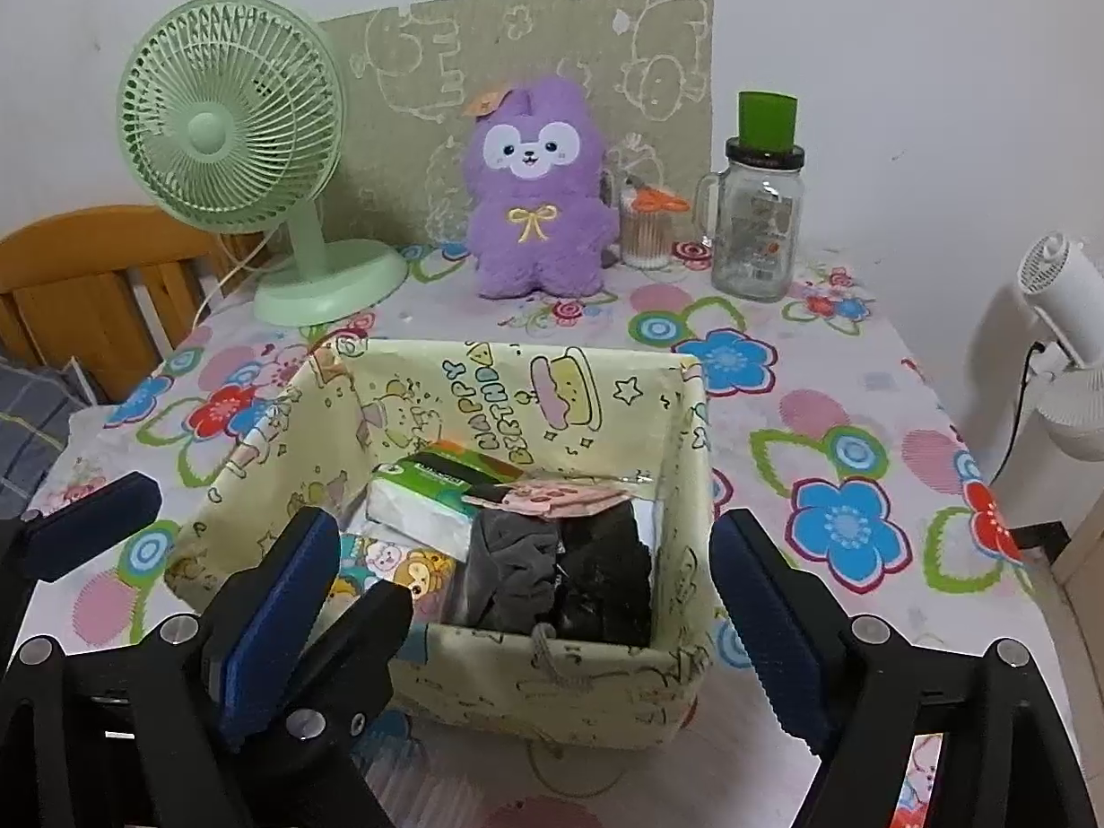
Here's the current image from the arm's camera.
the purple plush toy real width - 12.2 centimetres
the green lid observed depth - 39.1 centimetres
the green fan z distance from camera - 34.4 centimetres
